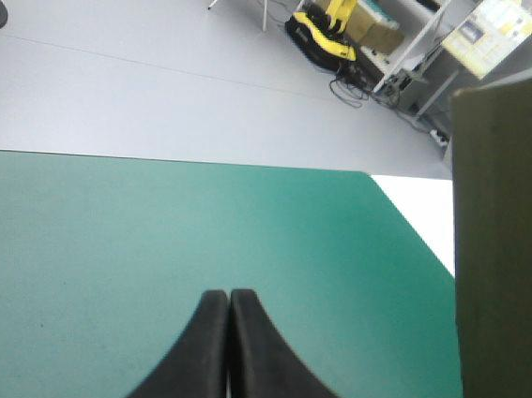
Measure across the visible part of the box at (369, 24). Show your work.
Real size ≈ 51.2 cm
Endpoints: (351, 15), (402, 41)
Size in the image = sqrt((402 - 351)^2 + (41 - 15)^2) = 57 px
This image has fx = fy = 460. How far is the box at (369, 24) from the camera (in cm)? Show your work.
Depth = focal length * real size / size in the image = 460 * 51.2 / 57 = 413.2 cm
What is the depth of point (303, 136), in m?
2.79
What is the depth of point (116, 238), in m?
0.51
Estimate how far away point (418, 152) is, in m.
3.54
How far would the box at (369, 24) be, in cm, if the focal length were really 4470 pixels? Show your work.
Depth = focal length * real size / size in the image = 4470 * 51.2 / 57 = 4015.2 cm
